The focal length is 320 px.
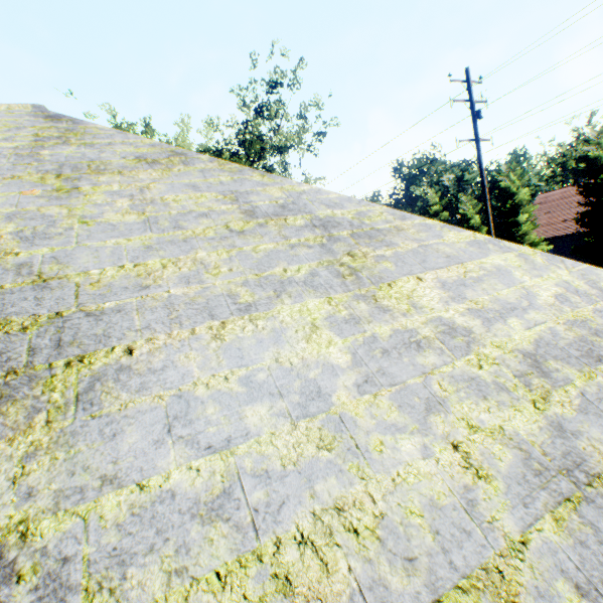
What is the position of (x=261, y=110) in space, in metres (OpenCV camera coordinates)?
(-2.94, -13.94, 23.36)

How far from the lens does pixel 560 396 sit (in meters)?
1.66

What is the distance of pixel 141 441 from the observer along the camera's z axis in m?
1.27

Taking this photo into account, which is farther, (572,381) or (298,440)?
(572,381)

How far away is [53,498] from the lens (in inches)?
43.0

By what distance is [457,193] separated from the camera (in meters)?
36.4

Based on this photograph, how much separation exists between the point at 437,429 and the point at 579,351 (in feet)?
3.85

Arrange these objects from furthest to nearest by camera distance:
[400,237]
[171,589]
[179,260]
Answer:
[400,237]
[179,260]
[171,589]

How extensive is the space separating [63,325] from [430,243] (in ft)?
8.71

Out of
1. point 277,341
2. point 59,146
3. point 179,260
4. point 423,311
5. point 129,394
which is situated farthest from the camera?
point 59,146

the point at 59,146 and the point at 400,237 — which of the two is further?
the point at 59,146

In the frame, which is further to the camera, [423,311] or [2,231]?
[2,231]

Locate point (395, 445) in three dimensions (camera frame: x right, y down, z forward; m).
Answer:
(0.39, 0.61, 1.37)

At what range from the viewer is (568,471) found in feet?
4.48

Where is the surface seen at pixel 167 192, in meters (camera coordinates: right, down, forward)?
(-1.25, -1.01, 2.97)

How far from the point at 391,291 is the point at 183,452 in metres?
1.56

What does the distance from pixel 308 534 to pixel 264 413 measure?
47cm

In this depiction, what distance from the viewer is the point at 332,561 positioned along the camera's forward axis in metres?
1.05

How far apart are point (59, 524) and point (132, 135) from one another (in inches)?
176

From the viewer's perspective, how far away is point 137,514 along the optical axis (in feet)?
3.55

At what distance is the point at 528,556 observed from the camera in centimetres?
112

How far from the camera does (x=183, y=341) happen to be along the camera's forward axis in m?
1.67

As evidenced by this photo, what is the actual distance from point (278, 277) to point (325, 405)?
98cm
